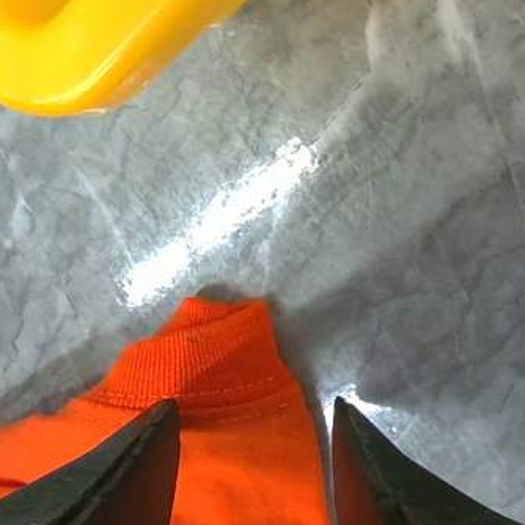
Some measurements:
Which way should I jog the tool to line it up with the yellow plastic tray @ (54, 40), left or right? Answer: left
